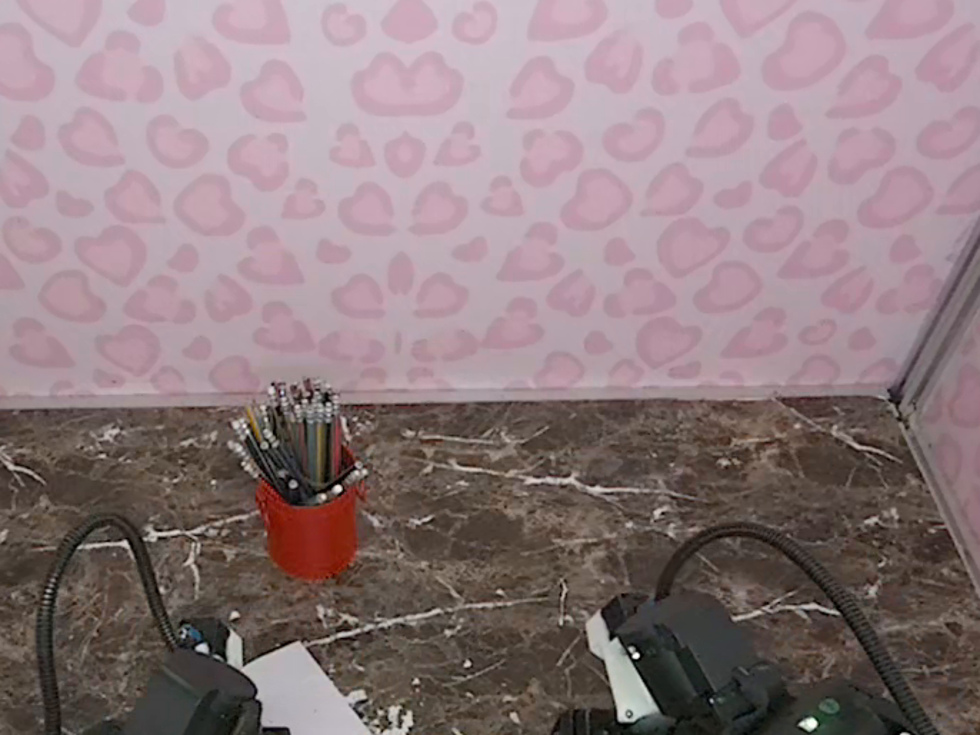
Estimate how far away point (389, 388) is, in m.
1.263
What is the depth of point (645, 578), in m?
1.070
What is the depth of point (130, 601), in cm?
106.5
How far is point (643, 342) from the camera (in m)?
1.226
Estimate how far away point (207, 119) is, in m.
1.009
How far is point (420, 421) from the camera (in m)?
1.216
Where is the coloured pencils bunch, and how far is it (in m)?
(296, 435), 0.992 m
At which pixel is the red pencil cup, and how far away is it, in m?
(316, 542), 1.052 m
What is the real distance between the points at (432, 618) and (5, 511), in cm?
46.6
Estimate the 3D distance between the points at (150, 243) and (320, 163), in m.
0.200
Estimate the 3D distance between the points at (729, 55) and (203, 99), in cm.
48.1
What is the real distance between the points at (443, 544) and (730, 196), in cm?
45.3
